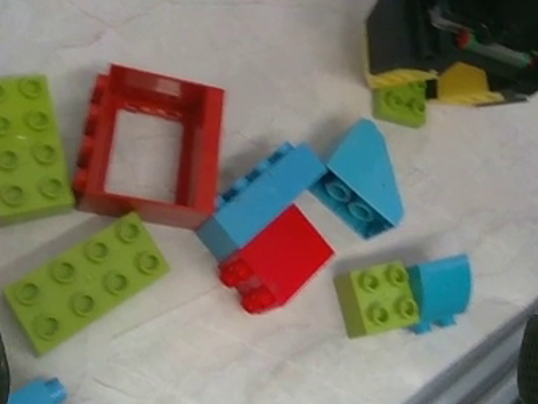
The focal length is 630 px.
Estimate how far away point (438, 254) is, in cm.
35.3
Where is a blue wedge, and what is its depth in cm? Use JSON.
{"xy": [366, 178], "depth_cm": 31.9}
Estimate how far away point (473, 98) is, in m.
0.352
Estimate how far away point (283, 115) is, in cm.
35.3
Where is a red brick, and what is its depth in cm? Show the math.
Location: (273, 254)
Edge pixels: (240, 295), (317, 230)
Size in pixels = √((317 - 240)² + (295 - 230)²) = 101 px
Physical size ≈ 4.7 cm
Distance = focal length · physical size / size in pixels = 630 · 4.7 / 101 = 29.3 cm
